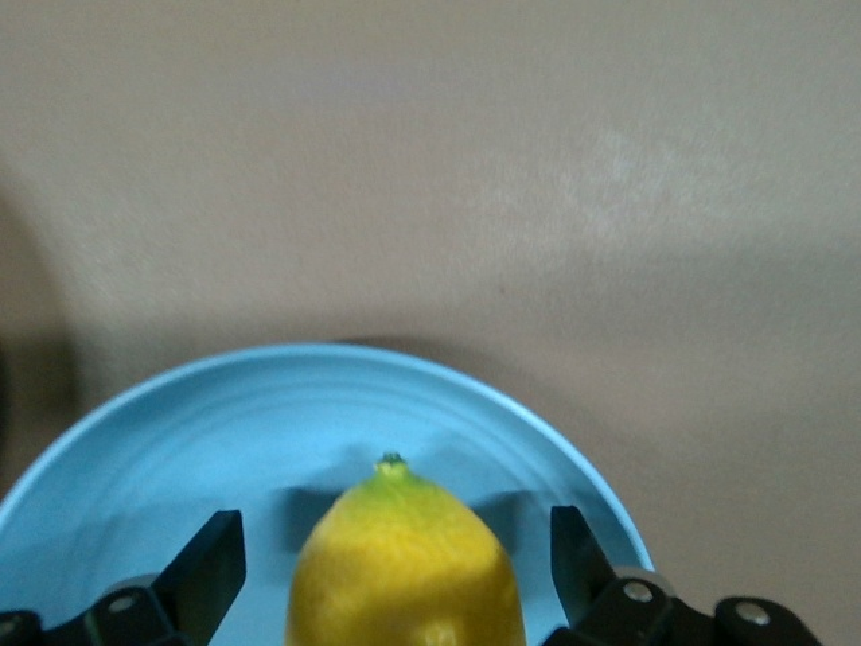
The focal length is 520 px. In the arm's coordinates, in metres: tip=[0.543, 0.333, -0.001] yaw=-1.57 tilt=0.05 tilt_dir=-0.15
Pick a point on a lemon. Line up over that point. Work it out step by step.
Lemon: at (405, 557)
Where the gripper would land: (399, 514)
Gap right in the image ≈ 0.004 m
Gap up in the image ≈ 0.010 m, ignoring height (the point only appears below the landing spot because of the viewpoint)
Image right, in the arm's axes = (cos(yaw), sin(yaw)) = (cos(-1.57), sin(-1.57)) = (0.001, -1.000)
Image up, in the arm's axes = (-sin(yaw), cos(yaw)) = (1.000, 0.001)
Move = gap right × image right + gap up × image up = 0.004 × (0.001, -1.000) + 0.010 × (1.000, 0.001) = (0.010, -0.004) m
Target = tip + move = (0.543, 0.333) + (0.010, -0.004) = (0.553, 0.329) m
Distance to move = √(0.010² + (-0.004)²) = 0.011 m
Already lined up (within 0.02 m)? 0.011 < 0.02, so yes
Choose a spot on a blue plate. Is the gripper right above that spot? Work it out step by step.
Blue plate: at (163, 459)
Where the gripper would land: (399, 514)
Gap right in the image ≈ -0.069 m
Gap up in the image ≈ 0.021 m
Image right, in the arm's axes = (cos(yaw), sin(yaw)) = (cos(-1.57), sin(-1.57)) = (0.001, -1.000)
Image up, in the arm's axes = (-sin(yaw), cos(yaw)) = (1.000, 0.001)
Move = gap right × image right + gap up × image up = -0.069 × (0.001, -1.000) + 0.021 × (1.000, 0.001) = (0.021, 0.069) m
Target = tip + move = (0.543, 0.333) + (0.021, 0.069) = (0.564, 0.402) m
Distance to move = √(0.021² + 0.069²) = 0.072 m
Lined up (within 0.02 m)? 0.072 ≥ 0.02, so no
